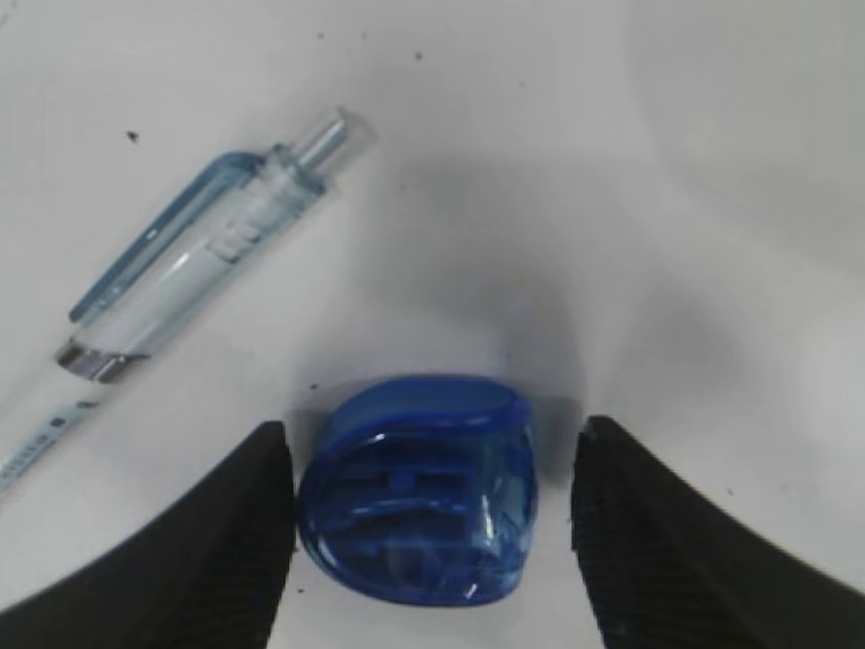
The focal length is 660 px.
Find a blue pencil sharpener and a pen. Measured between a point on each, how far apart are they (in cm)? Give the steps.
Blue pencil sharpener: at (419, 499), depth ≈ 11.1 cm
Pen: at (248, 196), depth ≈ 10.7 cm
Gap across the image ≈ 5.7 cm
Depth gap = 11.1 - 10.7 = 0.4 cm
Distance = √(gap across the image² + depth gap²) = √(5.7² + 0.4²) = 5.7 cm
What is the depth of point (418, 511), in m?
0.111
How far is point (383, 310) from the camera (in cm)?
11.9
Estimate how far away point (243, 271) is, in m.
0.117
